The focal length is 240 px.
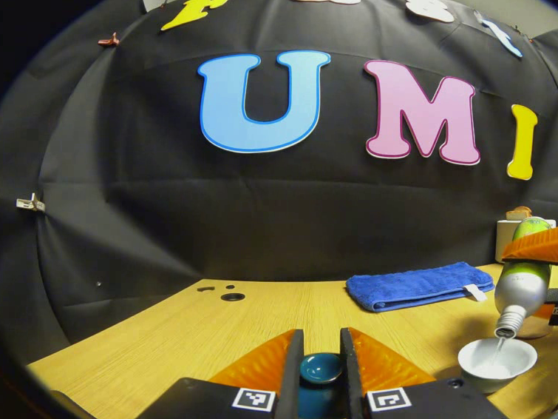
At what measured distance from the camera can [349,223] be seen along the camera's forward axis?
1.886 ft

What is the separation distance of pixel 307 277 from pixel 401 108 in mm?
570

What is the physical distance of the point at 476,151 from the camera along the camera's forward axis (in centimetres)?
49.1

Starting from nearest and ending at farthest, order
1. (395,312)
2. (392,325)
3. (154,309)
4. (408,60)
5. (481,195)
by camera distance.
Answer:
(392,325)
(395,312)
(154,309)
(408,60)
(481,195)

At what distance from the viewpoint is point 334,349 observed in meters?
0.259

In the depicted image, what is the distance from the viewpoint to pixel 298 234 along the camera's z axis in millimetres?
591

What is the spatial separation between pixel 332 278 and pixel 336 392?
0.548 m

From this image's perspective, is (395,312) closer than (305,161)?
Yes

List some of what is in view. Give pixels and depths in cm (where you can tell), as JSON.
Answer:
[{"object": "folded blue towel", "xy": [417, 286], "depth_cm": 41.6}, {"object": "dark teal teacup lid", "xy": [321, 369], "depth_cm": 9.7}, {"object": "wooden counter", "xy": [196, 336], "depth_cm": 30.3}, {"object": "white toaster", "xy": [507, 236], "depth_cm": 49.3}, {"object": "white-lined teacup", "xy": [497, 363]}]

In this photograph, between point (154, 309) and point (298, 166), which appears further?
point (298, 166)

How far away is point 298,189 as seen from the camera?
0.569 meters

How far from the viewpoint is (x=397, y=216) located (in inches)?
22.04

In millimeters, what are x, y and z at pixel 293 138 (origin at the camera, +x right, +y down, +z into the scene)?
(28, -192, 539)

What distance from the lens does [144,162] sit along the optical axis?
0.574 meters

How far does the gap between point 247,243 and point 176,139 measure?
365 millimetres

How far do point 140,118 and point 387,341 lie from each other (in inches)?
31.76

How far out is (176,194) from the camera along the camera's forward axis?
0.588m

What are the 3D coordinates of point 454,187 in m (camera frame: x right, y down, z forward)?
(0.484, -0.079, 0.529)
